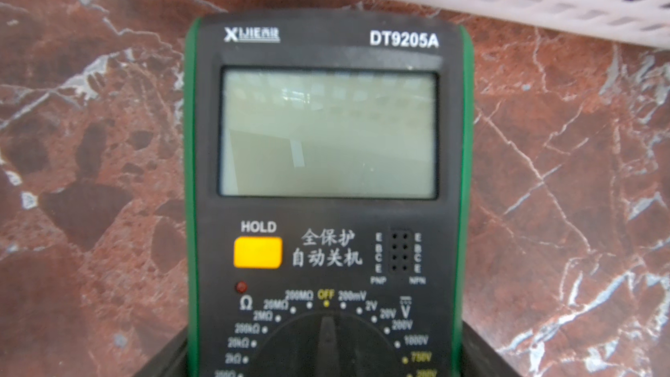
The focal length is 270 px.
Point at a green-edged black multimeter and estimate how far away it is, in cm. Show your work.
Position in the image: (326, 130)
Edge pixels: (187, 216), (467, 218)
Size in the image = √((467 - 187)² + (218 - 216)²) = 280 px
Physical size ≈ 8.0 cm
Depth = focal length × physical size / size in the image = 270 × 8.0 / 280 = 7.7 cm
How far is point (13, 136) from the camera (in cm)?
10.0
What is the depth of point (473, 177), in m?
0.10
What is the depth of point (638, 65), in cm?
10.8
